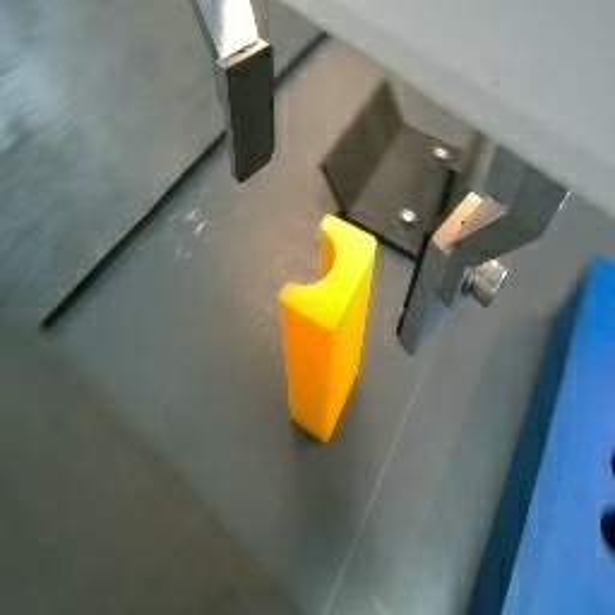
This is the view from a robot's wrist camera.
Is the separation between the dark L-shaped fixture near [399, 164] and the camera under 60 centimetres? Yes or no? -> yes
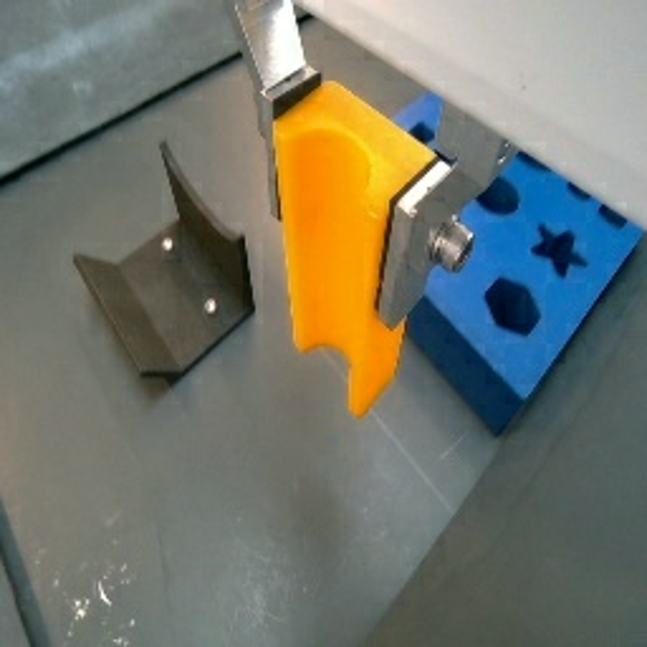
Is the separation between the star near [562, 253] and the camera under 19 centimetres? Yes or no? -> no
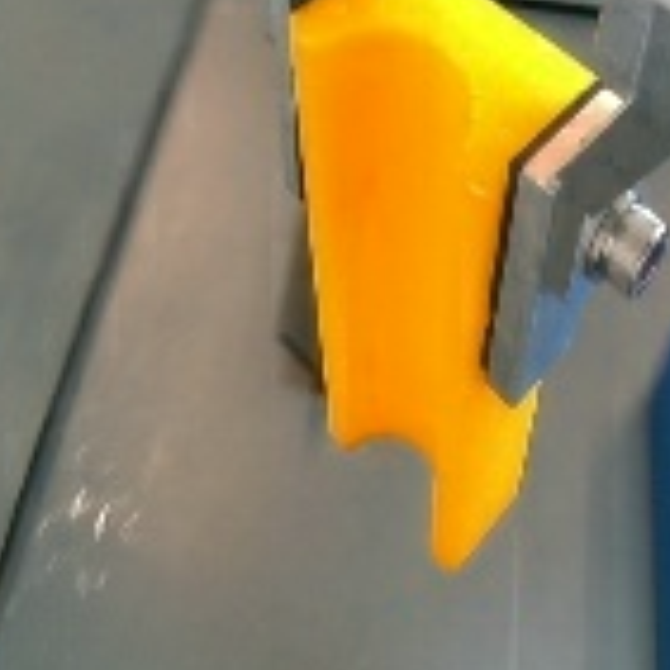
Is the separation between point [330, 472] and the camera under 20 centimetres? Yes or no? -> no
